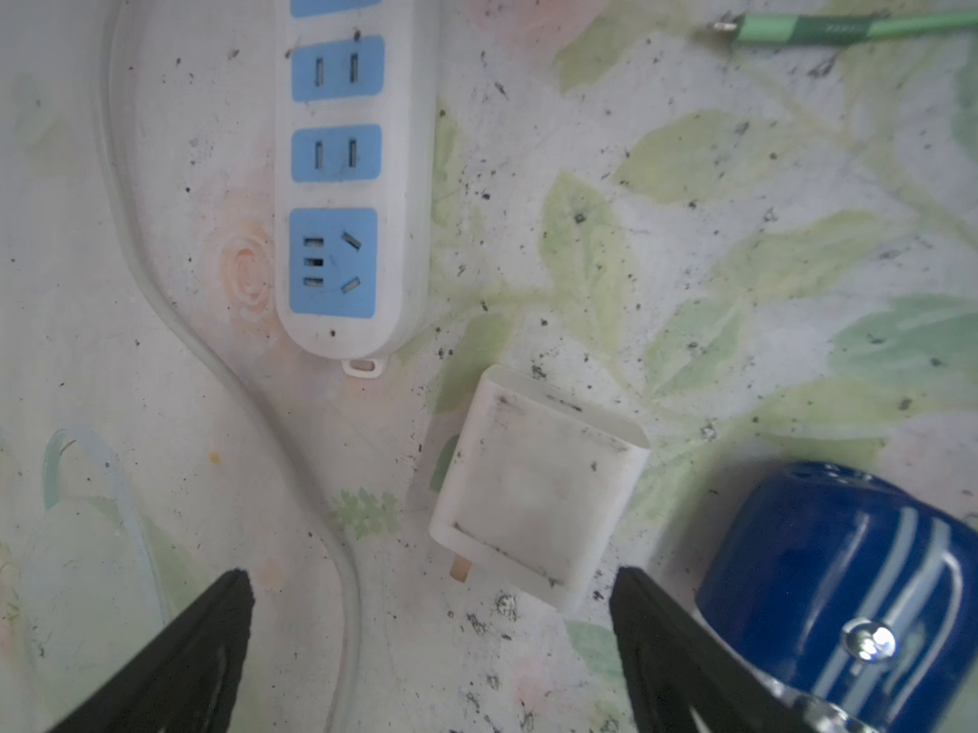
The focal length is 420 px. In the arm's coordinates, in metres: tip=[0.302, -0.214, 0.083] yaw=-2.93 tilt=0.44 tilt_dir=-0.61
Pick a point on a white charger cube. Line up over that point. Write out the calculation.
White charger cube: at (550, 458)
Going straight down, the gripper lands at: (481, 499)
Offset right in the image ≈ 0.022 m
Offset up in the image ≈ 0.016 m
Image right, in the arm's axes = (cos(yaw), sin(yaw)) = (cos(-2.93), sin(-2.93)) = (-0.978, -0.210)
Image up, in the arm's axes = (-sin(yaw), cos(yaw)) = (0.210, -0.978)
Move = offset right * image right + offset up * image up = 0.022 * (-0.978, -0.210) + 0.016 * (0.210, -0.978) = (-0.018, -0.020) m
Goal = tip + move = (0.302, -0.214) + (-0.018, -0.020) = (0.284, -0.234) m
Length of the move = sqrt((-0.018)^2 + (-0.020)^2) = 0.027 m
Lined up to begin with (within 0.02 m)? 0.027 >= 0.02, so no
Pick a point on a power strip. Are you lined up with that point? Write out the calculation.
Power strip: at (356, 68)
Going straight down, the gripper lands at: (481, 499)
Offset right in the image ≈ -0.045 m
Offset up in the image ≈ 0.133 m
Image right, in the arm's axes = (cos(yaw), sin(yaw)) = (cos(-2.93), sin(-2.93)) = (-0.978, -0.210)
Image up, in the arm's axes = (-sin(yaw), cos(yaw)) = (0.210, -0.978)
Move = offset right * image right + offset up * image up = -0.045 * (-0.978, -0.210) + 0.133 * (0.210, -0.978) = (0.072, -0.121) m
Goal = tip + move = (0.302, -0.214) + (0.072, -0.121) = (0.374, -0.335) m
Length of the move = sqrt(0.072^2 + (-0.121)^2) = 0.141 m
Lined up (within 0.02 m)? 0.141 >= 0.02, so no
